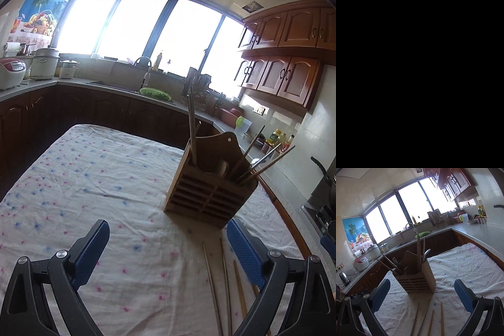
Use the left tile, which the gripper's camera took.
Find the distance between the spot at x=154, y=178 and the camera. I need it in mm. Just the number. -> 474
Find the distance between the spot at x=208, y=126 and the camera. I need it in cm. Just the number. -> 137.0
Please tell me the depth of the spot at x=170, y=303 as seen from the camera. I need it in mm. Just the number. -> 195
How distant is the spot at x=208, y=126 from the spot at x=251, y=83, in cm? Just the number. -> 92.8
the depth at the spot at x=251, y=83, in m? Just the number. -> 1.547
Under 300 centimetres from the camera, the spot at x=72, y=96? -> Yes.
